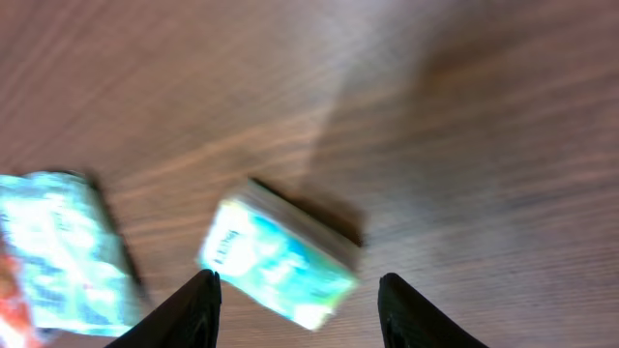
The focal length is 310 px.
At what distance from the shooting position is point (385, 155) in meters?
0.14

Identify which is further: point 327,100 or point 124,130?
point 124,130

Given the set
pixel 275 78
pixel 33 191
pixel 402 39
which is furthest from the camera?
pixel 33 191

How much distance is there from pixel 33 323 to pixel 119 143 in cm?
16.0

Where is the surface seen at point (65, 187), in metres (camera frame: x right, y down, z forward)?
(-0.155, 0.009, 0.199)

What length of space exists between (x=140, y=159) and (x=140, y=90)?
0.142 ft

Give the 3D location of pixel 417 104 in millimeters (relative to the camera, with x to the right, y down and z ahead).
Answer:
(47, -28, 132)

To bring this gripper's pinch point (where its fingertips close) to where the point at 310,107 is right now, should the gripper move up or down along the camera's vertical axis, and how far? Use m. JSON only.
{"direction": "up", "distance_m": 0.065}

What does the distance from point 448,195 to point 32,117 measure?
252 mm

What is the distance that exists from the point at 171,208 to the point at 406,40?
6.44 inches

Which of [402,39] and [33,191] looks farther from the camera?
[33,191]

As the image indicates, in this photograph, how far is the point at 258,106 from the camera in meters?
0.15

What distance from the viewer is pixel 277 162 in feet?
0.53

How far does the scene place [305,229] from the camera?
15.6 centimetres

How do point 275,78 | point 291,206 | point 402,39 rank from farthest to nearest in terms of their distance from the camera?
point 291,206, point 275,78, point 402,39

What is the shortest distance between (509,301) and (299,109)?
0.467ft

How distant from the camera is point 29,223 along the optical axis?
21.1cm

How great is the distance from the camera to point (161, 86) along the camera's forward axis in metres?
0.16

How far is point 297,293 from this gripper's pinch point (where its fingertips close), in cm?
6.2

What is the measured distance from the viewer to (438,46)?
12.1 centimetres

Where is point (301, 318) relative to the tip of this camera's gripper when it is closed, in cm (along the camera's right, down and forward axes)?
(-0.3, 3.8, 6.2)

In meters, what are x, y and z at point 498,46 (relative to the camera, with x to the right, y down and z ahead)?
(0.071, -0.047, 0.116)

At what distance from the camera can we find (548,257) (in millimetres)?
143

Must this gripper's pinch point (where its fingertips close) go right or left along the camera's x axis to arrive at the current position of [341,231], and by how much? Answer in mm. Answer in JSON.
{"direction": "right", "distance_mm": 19}

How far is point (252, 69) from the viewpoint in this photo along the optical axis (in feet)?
0.48

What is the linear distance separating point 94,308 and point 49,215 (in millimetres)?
73

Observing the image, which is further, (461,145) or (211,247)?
(211,247)
